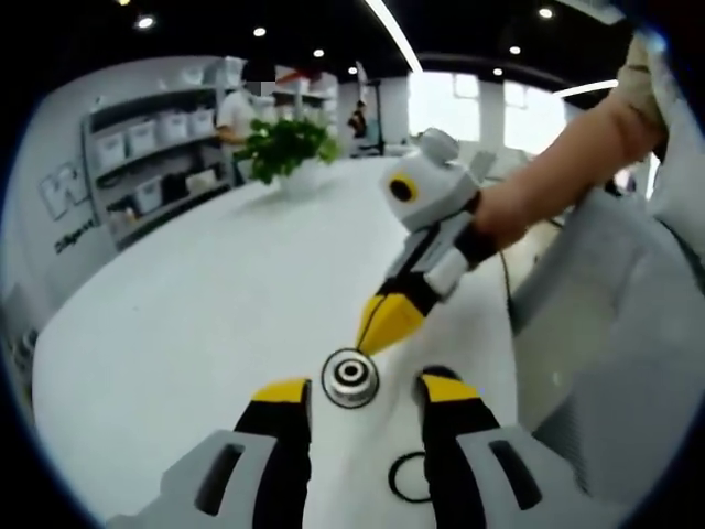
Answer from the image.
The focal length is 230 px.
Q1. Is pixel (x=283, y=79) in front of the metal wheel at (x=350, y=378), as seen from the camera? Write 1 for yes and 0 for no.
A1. 0

